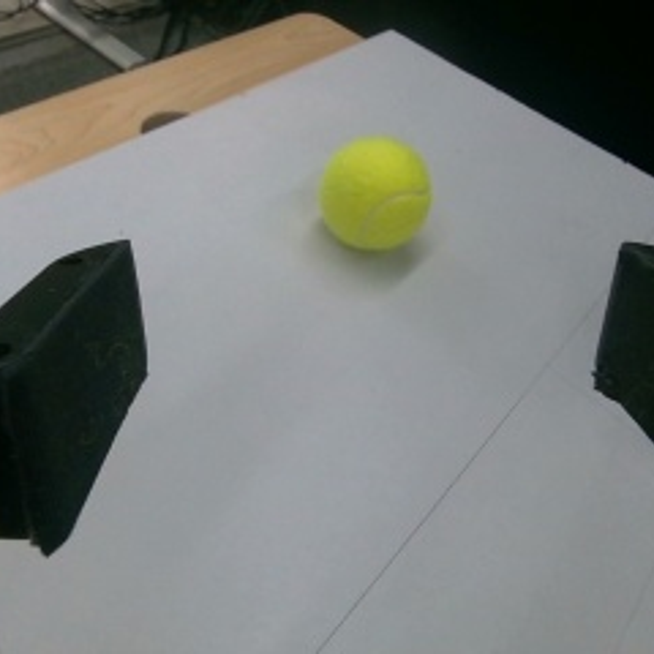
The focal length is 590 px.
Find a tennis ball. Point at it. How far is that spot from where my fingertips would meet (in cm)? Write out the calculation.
Where the fingertips would meet: pixel (360, 301), depth ≈ 10.8 cm
Tennis ball: pixel (377, 183), depth ≈ 32.3 cm
Ahead = object depth - fingertip depth = 32.3 - 10.8 = 21.5 cm
Right of the fingertips ≈ 1.9 cm
Down from the fingertips ≈ -7.4 cm
Total distance = √(ahead² + right² + down²) = √(21.5² + 1.9² + (-7.4)²) = 22.8 cm
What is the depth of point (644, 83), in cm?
84.8
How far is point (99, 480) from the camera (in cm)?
24.8
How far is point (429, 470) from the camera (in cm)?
28.1
